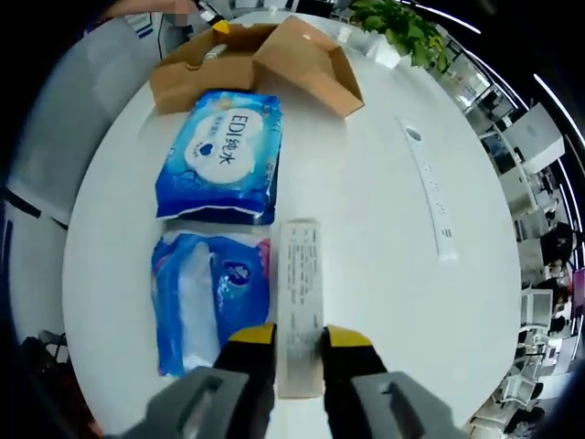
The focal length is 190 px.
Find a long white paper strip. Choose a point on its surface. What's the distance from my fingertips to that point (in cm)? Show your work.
Where the fingertips would meet: at (316, 313), depth: about 12.8 cm
Long white paper strip: at (300, 302), depth: about 10.8 cm
Forward = object depth - fingertip depth = 10.8 - 12.8 = -2.0 cm
Right of the fingertips: about -1.2 cm
Down from the fingertips: about -1.6 cm
Distance = sqrt(forward^2 + right^2 + down^2) = sqrt((-2.0)^2 + (-1.2)^2 + (-1.6)^2) = 2.8 cm
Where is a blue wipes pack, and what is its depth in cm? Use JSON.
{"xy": [224, 155], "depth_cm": 16.1}
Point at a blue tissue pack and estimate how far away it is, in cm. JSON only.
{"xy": [206, 297], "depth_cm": 10.1}
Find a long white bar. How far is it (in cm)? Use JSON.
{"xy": [430, 187], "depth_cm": 26.7}
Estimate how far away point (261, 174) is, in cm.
16.4
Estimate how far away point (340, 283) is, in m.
0.19
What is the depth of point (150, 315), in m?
0.14
